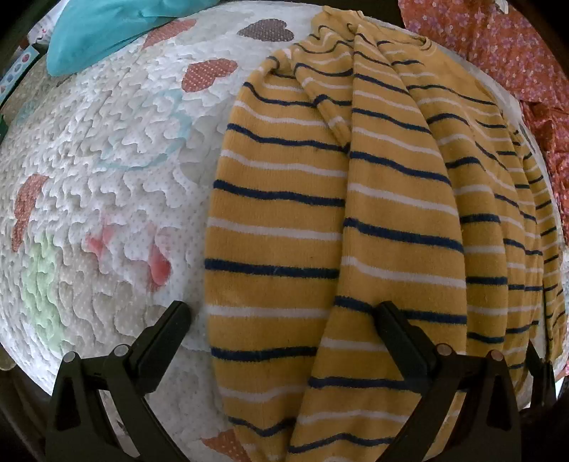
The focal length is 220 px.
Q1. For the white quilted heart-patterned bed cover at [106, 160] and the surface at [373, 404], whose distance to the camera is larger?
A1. The white quilted heart-patterned bed cover at [106, 160]

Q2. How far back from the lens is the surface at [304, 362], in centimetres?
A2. 9.3 centimetres

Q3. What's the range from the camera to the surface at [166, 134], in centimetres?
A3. 13.8 centimetres

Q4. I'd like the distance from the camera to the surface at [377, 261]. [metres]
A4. 0.099 metres

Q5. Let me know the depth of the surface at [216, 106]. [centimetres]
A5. 14.6 centimetres

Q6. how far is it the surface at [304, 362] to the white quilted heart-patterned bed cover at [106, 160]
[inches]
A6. 8.0 inches

